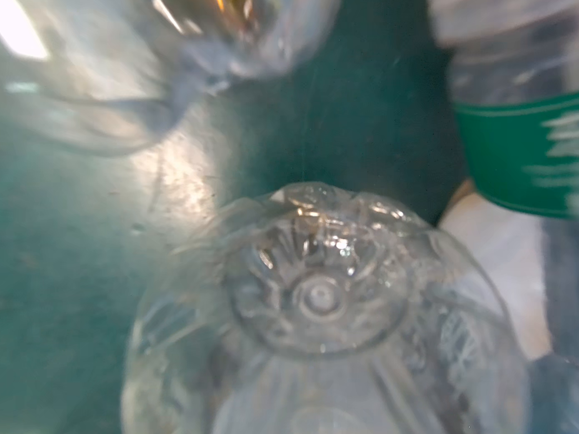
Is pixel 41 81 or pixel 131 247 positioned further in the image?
pixel 131 247

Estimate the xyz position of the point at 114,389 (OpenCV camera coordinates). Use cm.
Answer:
(-7.5, 6.9, 13.7)

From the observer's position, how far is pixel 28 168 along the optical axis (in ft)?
0.295

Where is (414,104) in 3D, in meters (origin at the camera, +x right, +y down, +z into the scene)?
(0.042, -0.035, 0.088)

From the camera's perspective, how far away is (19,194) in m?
0.094

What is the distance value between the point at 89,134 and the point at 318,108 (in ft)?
0.227

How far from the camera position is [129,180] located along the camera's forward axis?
94 millimetres

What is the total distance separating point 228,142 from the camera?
0.090 m

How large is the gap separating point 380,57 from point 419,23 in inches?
0.57

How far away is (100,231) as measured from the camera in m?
0.101

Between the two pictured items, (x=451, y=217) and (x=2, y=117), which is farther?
(x=451, y=217)

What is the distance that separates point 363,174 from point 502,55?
5.5 cm

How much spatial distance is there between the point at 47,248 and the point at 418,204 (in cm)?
13.2

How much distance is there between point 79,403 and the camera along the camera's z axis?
0.139 m

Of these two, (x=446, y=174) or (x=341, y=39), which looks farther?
(x=446, y=174)

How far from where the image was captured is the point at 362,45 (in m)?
0.078

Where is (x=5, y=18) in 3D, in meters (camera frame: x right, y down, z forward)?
(-0.070, -0.046, 0.070)

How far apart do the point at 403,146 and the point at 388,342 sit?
59 millimetres

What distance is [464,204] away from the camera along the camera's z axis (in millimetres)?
103

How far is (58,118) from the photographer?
0.083 meters

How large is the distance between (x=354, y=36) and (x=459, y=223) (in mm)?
75
